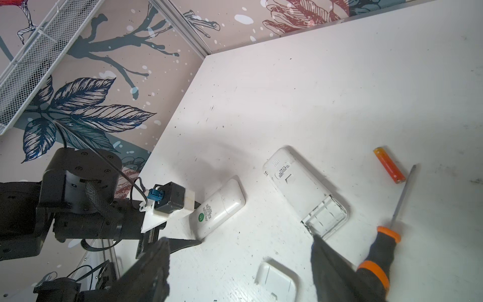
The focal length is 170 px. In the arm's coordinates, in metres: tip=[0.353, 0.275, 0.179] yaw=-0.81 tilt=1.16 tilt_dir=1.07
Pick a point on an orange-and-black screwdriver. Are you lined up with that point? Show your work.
Orange-and-black screwdriver: at (378, 248)
Going straight down, the gripper lands at: (315, 258)
Error right in the picture ~ 0.066 m
Error up in the picture ~ 0.004 m
Picture right, in the arm's axes = (cos(yaw), sin(yaw)) = (cos(-0.81), sin(-0.81)) = (0.689, -0.724)
Picture up, in the arm's axes = (-sin(yaw), cos(yaw)) = (0.724, 0.689)
Move = error right * picture right + error up * picture up = 0.066 * (0.689, -0.724) + 0.004 * (0.724, 0.689) = (0.048, -0.045) m
Target = tip + move = (0.353, 0.275) + (0.048, -0.045) = (0.401, 0.230) m
Distance to move = sqrt(0.048**2 + (-0.045)**2) = 0.066 m
Lined up (within 0.02 m)? 0.066 >= 0.02, so no
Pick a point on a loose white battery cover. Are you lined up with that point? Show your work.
Loose white battery cover: at (277, 282)
Going straight down, the gripper lands at: (315, 258)
Error right in the picture ~ -0.055 m
Error up in the picture ~ -0.024 m
Picture right, in the arm's axes = (cos(yaw), sin(yaw)) = (cos(-0.81), sin(-0.81)) = (0.689, -0.724)
Picture up, in the arm's axes = (-sin(yaw), cos(yaw)) = (0.724, 0.689)
Move = error right * picture right + error up * picture up = -0.055 * (0.689, -0.724) + (-0.024) * (0.724, 0.689) = (-0.055, 0.023) m
Target = tip + move = (0.353, 0.275) + (-0.055, 0.023) = (0.298, 0.298) m
Distance to move = sqrt((-0.055)**2 + 0.023**2) = 0.060 m
Lined up (within 0.02 m)? 0.060 >= 0.02, so no
